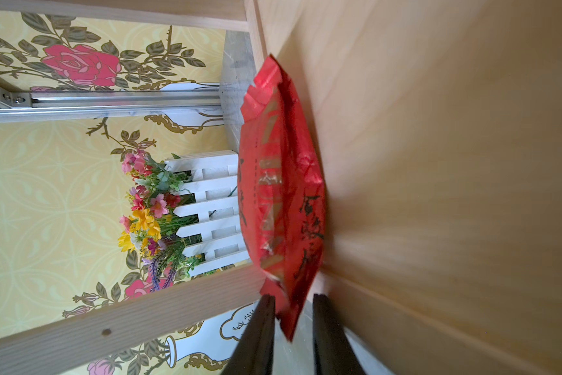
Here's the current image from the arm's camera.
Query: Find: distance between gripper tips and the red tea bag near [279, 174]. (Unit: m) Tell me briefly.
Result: Looks like 0.05 m.
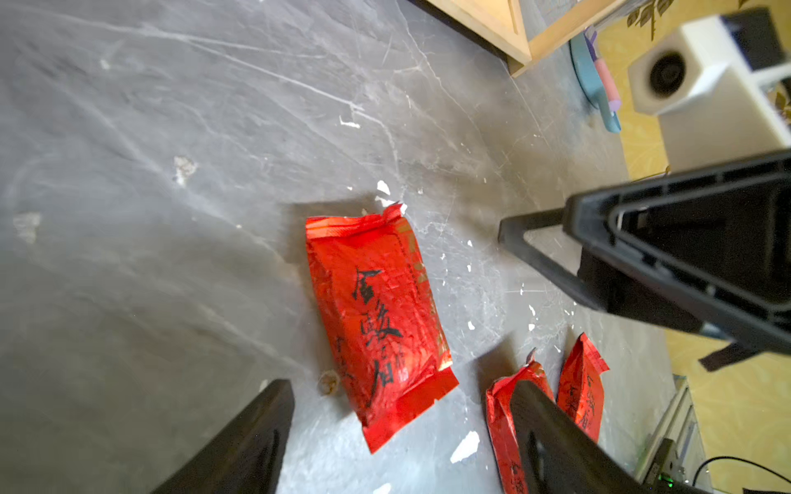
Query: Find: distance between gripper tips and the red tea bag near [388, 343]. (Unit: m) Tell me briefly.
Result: Looks like 0.03 m.
